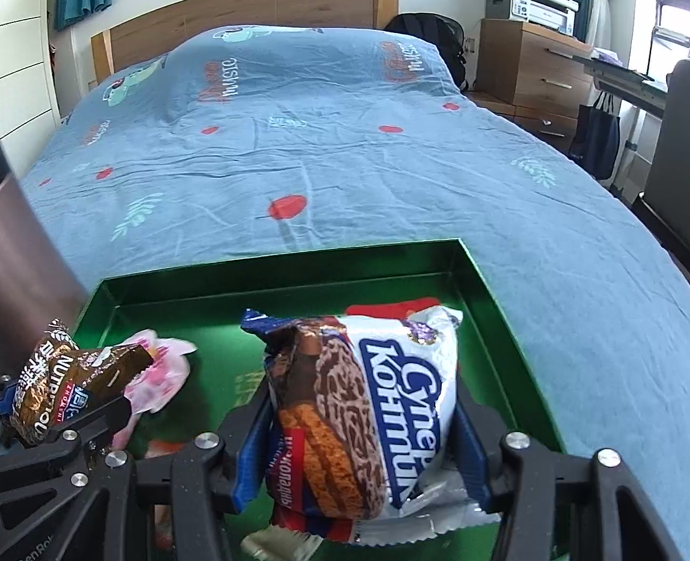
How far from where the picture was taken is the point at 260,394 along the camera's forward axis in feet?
0.319

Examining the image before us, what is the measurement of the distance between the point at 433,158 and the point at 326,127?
9.25 inches

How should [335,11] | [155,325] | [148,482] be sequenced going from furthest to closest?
[335,11], [155,325], [148,482]

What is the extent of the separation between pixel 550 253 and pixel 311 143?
388 mm

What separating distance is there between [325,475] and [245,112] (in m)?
0.790

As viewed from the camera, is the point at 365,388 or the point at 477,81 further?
the point at 477,81

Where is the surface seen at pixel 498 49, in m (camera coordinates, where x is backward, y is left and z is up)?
(-1.165, -0.723, 1.130)

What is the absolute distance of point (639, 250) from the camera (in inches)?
10.29

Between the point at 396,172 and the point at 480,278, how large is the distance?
230 millimetres

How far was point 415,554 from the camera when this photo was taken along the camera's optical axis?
4.38 inches

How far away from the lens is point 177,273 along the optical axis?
0.766 feet

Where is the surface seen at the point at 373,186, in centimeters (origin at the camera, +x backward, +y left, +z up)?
(-36.3, -3.2, 10.7)

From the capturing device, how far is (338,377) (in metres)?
0.088

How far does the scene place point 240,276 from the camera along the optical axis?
24.1 cm

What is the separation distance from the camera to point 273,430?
0.296 feet

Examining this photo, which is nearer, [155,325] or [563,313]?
[563,313]

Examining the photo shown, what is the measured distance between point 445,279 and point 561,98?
1593 millimetres

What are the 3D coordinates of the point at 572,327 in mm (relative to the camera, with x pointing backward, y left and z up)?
(-196, -165, -33)

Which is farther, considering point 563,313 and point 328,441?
point 563,313

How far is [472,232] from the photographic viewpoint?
288 mm

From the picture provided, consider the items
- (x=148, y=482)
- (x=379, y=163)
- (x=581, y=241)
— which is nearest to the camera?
(x=148, y=482)

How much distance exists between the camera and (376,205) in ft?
1.086

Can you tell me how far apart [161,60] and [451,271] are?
125.8 centimetres
